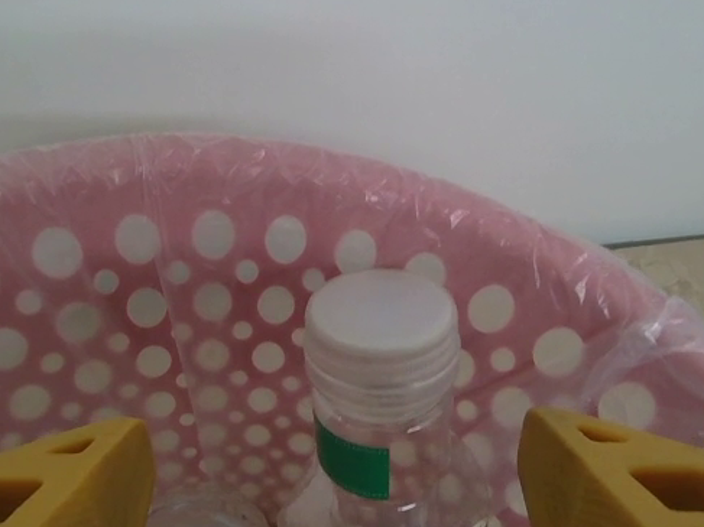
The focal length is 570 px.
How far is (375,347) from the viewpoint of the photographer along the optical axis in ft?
0.45

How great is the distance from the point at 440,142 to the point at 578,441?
334mm

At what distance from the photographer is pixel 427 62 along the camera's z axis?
0.34 metres

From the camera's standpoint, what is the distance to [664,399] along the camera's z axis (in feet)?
0.44

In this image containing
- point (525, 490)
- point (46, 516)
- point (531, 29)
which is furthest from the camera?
point (531, 29)

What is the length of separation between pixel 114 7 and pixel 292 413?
0.695 ft

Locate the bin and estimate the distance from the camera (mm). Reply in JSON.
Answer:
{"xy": [44, 264], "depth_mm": 144}

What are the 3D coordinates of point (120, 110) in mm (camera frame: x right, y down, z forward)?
(-132, -87, 309)

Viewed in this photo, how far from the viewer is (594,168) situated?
46.1 cm

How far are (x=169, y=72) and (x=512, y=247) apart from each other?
0.23 m

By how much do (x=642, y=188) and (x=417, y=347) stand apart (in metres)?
0.44

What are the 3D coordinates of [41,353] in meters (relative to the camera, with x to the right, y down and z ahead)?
(-0.092, 0.027, 0.164)

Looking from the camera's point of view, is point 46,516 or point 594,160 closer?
point 46,516

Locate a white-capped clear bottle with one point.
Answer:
[383,423]

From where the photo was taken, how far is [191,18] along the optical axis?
0.916ft

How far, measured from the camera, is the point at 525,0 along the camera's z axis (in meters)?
0.32

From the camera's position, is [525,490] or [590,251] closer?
[525,490]

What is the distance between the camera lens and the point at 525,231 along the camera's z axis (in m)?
0.15

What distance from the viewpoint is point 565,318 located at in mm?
146
